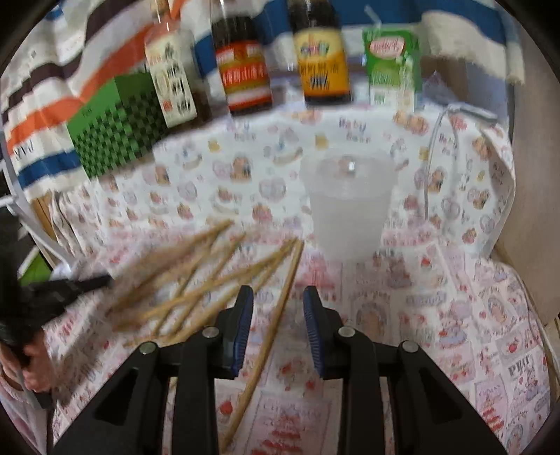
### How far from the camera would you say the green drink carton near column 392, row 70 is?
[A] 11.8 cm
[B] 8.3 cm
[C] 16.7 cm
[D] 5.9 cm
C

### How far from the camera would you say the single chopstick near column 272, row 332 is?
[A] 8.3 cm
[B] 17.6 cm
B

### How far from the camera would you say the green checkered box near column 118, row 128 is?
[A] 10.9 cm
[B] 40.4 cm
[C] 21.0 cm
C

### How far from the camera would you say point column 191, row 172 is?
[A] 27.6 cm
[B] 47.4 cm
A

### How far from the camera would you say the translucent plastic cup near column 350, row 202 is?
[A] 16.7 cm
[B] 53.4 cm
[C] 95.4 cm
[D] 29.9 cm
A

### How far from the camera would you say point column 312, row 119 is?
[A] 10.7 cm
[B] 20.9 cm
B

